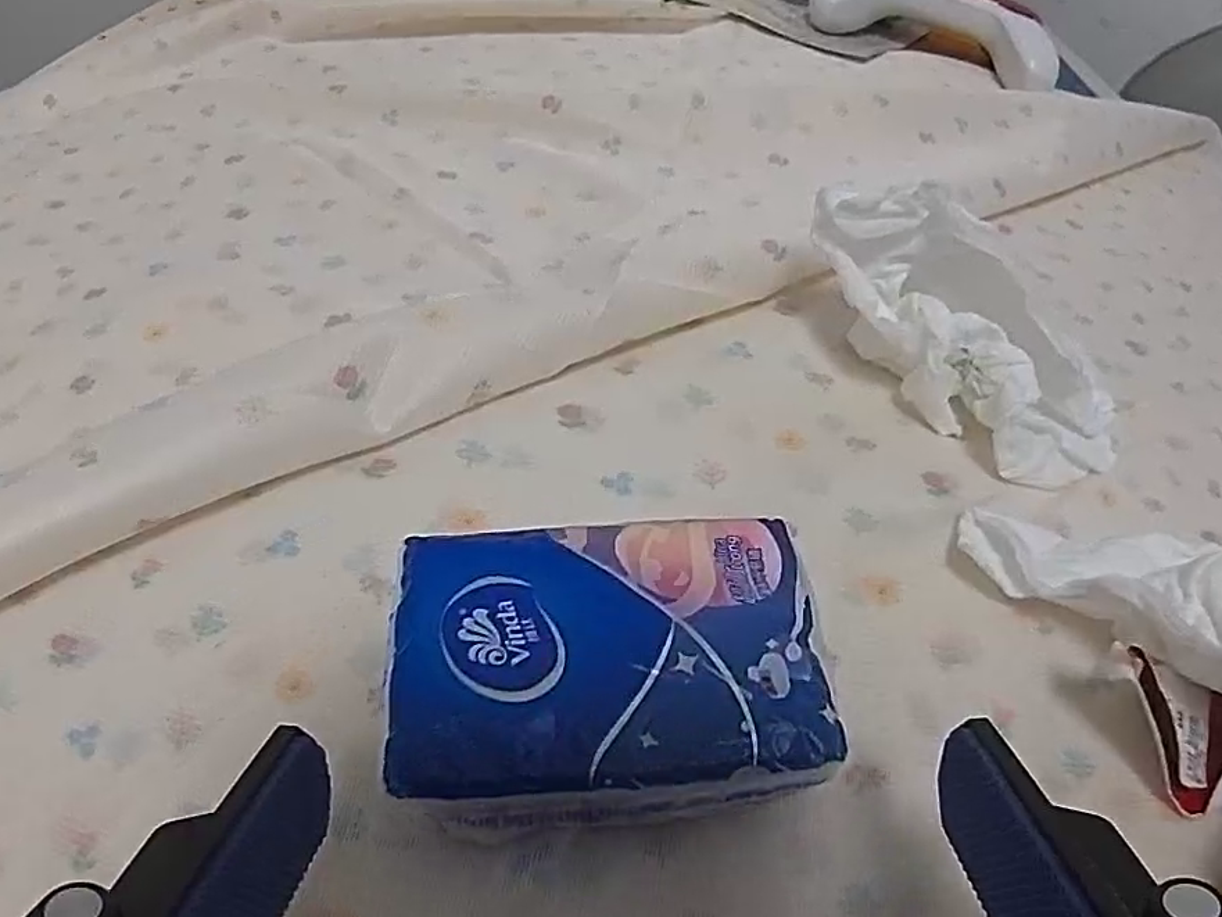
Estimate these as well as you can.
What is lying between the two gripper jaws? a pack of Vinda tissues
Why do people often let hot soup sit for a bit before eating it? They let it cool so that it doesn't burn their mouth.
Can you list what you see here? There is a blue Vinda pack, crumpled white tissues, a red and white item at the right, a white curved object at the back, a floral cloth and two dark gripper jaws.
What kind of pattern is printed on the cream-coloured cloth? small scattered flowers
need width of the blue tissue pack near [611, 677] Around 7 centimeters across.
